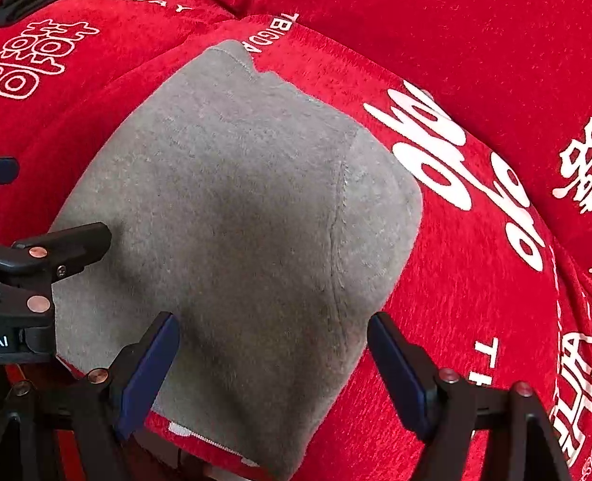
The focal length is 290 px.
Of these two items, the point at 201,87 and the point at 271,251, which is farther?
the point at 201,87

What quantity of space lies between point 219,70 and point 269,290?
0.184 metres

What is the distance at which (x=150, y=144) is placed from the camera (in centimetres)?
15.9

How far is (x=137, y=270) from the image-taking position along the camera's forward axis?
0.134m

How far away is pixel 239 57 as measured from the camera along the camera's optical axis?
22.4cm

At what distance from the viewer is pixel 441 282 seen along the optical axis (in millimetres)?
241

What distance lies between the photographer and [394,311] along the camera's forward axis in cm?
21.7

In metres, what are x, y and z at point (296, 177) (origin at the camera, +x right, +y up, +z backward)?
(0.001, 0.039, -0.182)

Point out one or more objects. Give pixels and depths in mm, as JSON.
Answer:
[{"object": "red sofa cover", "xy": [493, 296], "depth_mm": 258}]

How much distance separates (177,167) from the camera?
15.9 cm

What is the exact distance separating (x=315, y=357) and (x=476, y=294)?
20.4cm

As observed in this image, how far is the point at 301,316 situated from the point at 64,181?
21.6 centimetres

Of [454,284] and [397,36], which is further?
[397,36]

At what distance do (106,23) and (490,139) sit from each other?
2.035 feet

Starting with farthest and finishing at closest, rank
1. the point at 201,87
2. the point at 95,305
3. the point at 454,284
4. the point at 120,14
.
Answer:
the point at 120,14 → the point at 454,284 → the point at 201,87 → the point at 95,305

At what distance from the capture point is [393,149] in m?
0.297

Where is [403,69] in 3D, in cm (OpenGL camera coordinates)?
(17.0, 25.8, -37.0)

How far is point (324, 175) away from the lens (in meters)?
0.190
